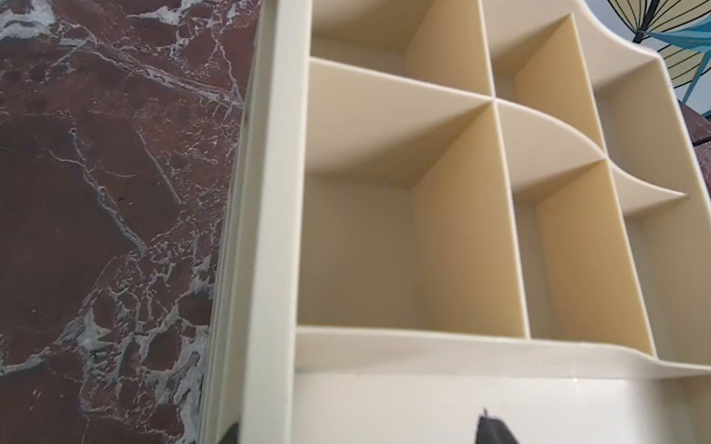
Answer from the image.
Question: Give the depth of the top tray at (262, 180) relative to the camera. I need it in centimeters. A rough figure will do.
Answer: 10 centimeters

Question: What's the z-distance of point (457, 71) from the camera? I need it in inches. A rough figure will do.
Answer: 7 inches

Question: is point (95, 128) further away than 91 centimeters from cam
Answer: no

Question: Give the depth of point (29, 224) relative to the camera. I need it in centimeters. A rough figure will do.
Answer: 34 centimeters

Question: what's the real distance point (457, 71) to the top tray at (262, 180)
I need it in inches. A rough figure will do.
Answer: 4 inches

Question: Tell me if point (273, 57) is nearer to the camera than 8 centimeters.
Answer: no

